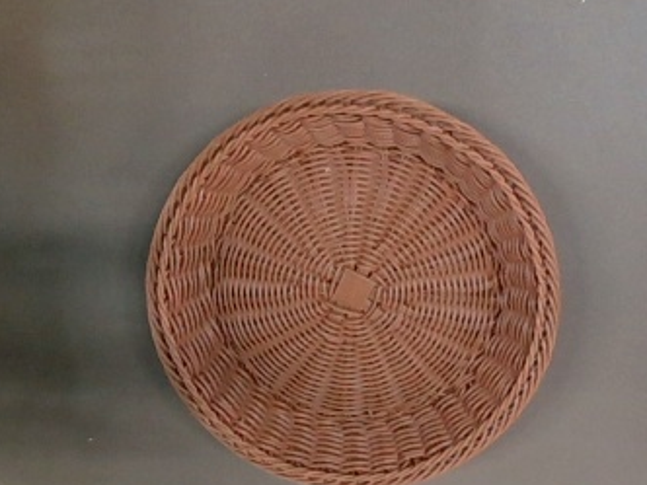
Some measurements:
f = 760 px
How far away does the point at column 531, row 448 sit from the point where this was shot (mm)? Roughly is fine. Just the number.

593

Say the depth of the point at column 386, row 373. [mm] Roughly is fine. Just the number.

583

What's the depth of the point at column 418, row 410 in this frame (mm)? Roughly is fine. Just the number.

576

Estimate depth: the point at column 345, row 417. [mm] Roughly is fine. Just the number.

589

Give me the range from the camera to the point at column 365, row 310. [mm] Roughly is fine. Just the number.

577

Give me the range from the camera to the point at column 230, row 115. [mm] Roughly is fine. Just the number.

570

